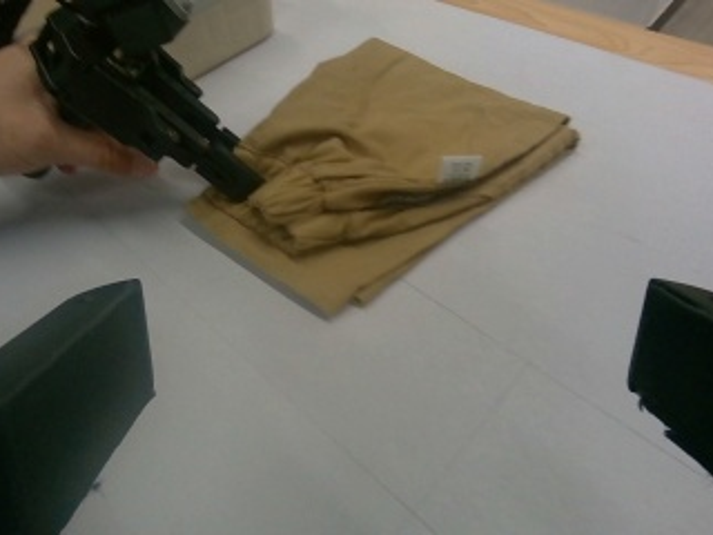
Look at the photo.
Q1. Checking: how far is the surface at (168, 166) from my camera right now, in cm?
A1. 35.0 cm.

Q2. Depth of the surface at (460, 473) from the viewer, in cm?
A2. 20.9 cm.

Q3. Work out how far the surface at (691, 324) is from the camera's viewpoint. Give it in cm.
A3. 7.8 cm.

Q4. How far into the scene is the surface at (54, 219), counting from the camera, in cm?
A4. 32.2 cm.

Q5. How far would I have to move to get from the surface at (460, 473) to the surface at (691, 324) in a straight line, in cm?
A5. 15.4 cm.

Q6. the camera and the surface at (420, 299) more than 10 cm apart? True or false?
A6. True.

